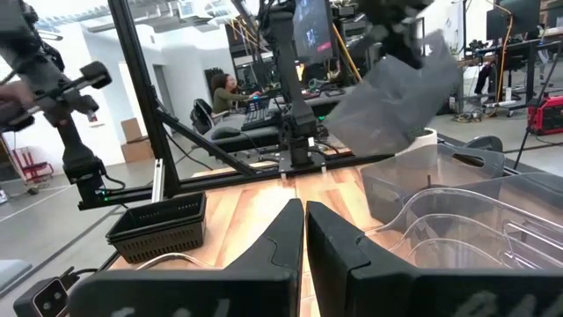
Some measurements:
how far to strafe and how far to raise or lower to aim at the basket at column 159, row 229
Roughly is fine.
The offset is 213 mm left and 219 mm down.
How far does the arm still need to advance before the fingertips are even with the basket at column 159, row 229? Roughly is fine.
307 mm or so.
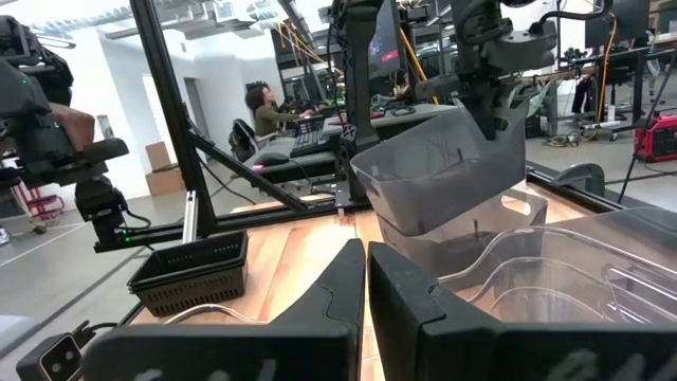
how far to strafe and how far to raise or lower to aim at the basket at column 191, row 274
Roughly is fine.
The offset is 213 mm left and 218 mm down.
How far does the arm still need to advance before the fingertips are even with the basket at column 191, row 274? Roughly is fine.
307 mm or so.
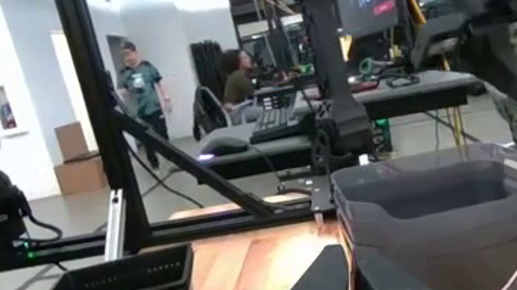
How far does the arm still need to advance before the fingertips are even with the askew grey basket at column 466, row 217? Roughly is fine.
293 mm or so.
